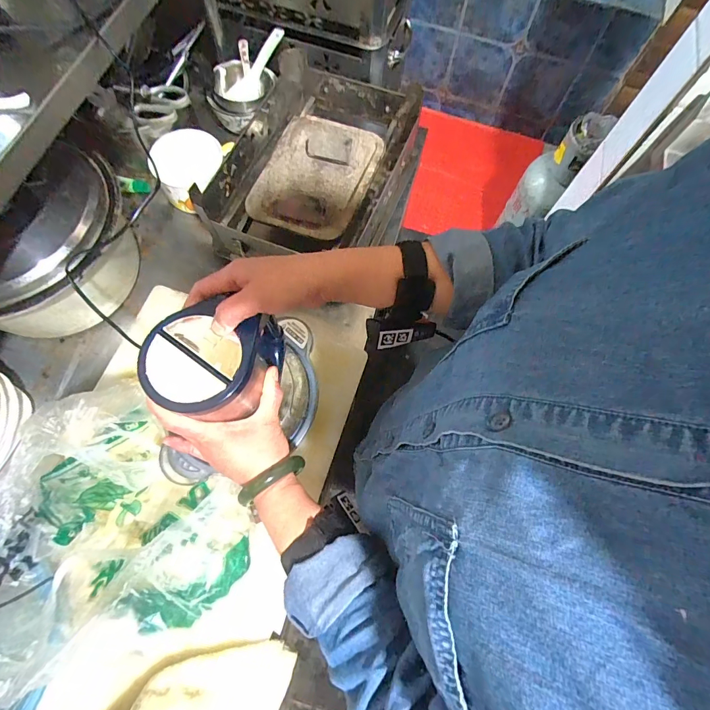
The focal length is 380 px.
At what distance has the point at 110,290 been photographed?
2.060 feet

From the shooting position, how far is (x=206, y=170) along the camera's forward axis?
2.343 feet

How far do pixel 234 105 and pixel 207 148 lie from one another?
0.381ft

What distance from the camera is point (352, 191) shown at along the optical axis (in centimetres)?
71.3

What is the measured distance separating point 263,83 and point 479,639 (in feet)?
3.071

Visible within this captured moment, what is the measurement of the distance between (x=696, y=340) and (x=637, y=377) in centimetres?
2.4

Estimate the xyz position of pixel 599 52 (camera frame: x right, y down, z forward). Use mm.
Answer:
(1191, -1477, 1858)

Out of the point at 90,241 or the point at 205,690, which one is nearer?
the point at 205,690

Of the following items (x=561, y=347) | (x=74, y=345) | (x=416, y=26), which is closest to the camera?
(x=561, y=347)

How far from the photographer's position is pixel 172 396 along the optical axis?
1.834 ft

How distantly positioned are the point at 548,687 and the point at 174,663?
522 mm

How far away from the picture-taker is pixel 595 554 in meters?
0.137

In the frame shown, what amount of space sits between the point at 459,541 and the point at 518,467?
0.138 feet

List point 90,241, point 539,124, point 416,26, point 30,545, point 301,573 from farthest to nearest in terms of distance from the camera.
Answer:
1. point 539,124
2. point 416,26
3. point 90,241
4. point 30,545
5. point 301,573

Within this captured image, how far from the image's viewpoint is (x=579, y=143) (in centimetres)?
128.3

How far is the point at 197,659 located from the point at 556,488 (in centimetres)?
53.3

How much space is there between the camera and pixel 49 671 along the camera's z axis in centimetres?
32.7

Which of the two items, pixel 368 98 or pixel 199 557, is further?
pixel 368 98

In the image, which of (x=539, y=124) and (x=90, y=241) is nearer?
(x=90, y=241)

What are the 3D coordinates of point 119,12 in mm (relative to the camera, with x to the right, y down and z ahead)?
(-368, -535, 595)

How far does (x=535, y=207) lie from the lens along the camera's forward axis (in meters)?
1.443

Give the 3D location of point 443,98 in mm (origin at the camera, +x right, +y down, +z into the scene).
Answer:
(507, -1467, 2177)

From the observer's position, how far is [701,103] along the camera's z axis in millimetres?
780
